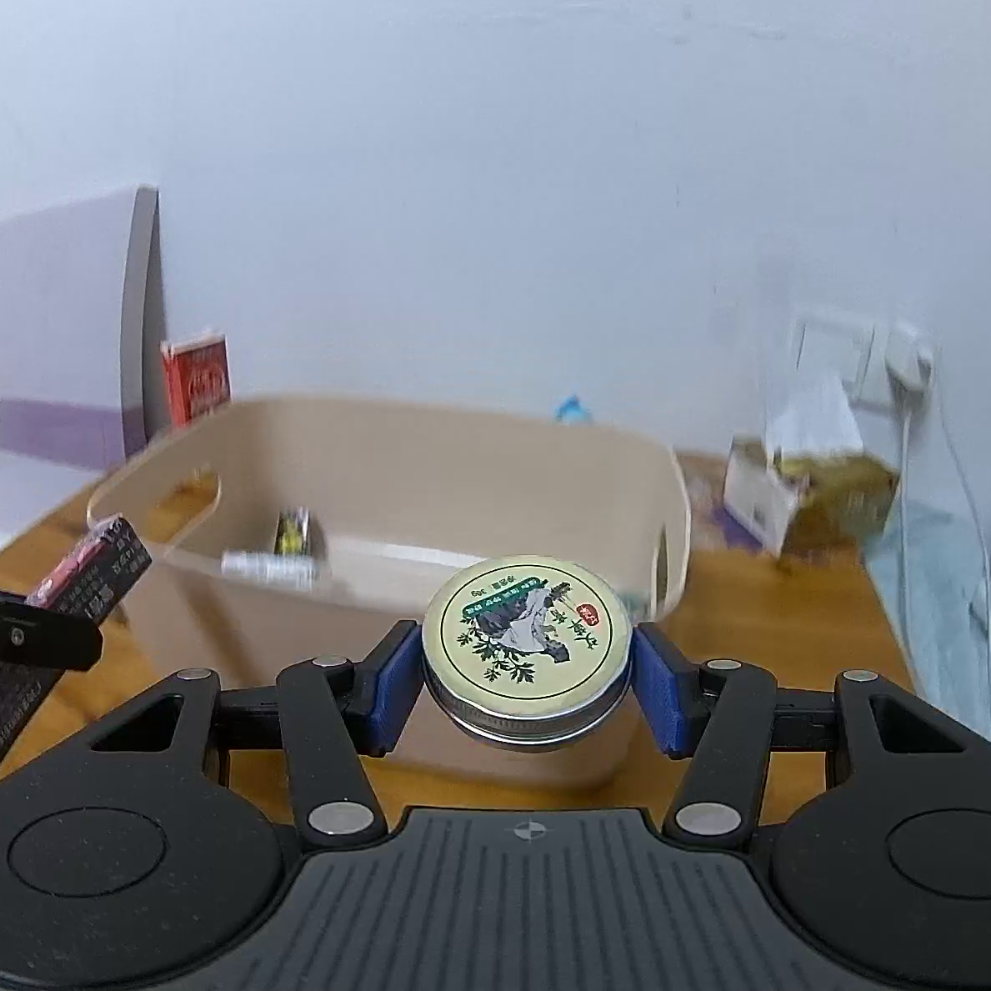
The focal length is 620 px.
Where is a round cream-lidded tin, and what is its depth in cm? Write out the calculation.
Location: (527, 643)
Opposite edges: (423, 646), (628, 658)
Span in pixels = √((628 - 423)² + (658 - 646)²) = 205 px
Actual span ≈ 4.4 cm
Distance = focal length × actual span / span in pixels = 620 × 4.4 / 205 = 13.3 cm
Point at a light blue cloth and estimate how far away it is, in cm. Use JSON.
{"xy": [948, 623], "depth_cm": 49.1}
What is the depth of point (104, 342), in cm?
65.9
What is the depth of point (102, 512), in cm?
26.9
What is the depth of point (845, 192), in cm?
51.3
